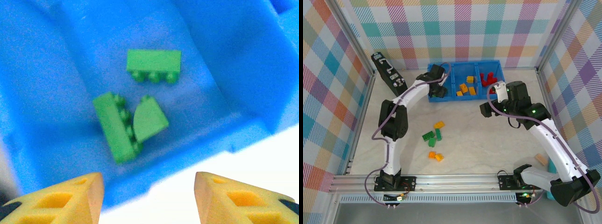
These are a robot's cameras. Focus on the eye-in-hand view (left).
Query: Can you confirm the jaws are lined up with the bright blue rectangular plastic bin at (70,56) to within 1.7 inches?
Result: No.
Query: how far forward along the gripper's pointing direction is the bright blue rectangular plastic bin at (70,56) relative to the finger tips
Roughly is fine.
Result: Around 0.14 metres.
